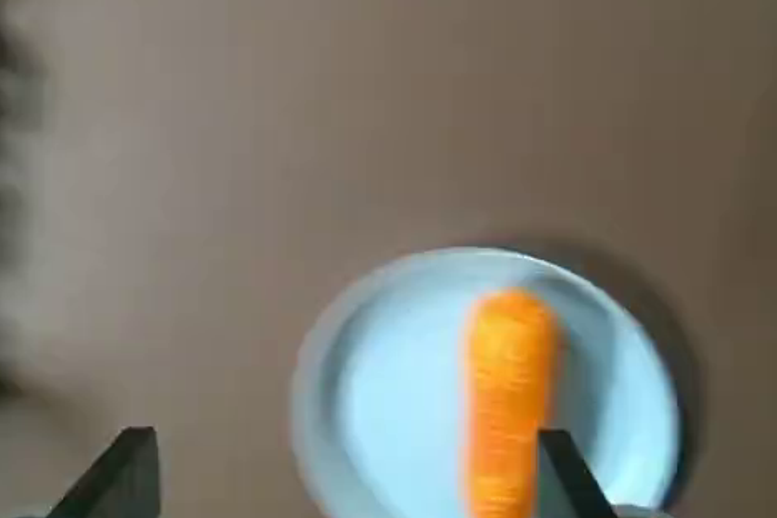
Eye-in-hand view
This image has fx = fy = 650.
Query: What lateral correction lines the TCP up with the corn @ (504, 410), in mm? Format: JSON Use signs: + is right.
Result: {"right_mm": 62}
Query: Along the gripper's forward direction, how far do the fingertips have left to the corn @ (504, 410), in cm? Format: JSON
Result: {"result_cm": 13.1}
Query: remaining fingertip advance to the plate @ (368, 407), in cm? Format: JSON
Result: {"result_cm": 18.1}
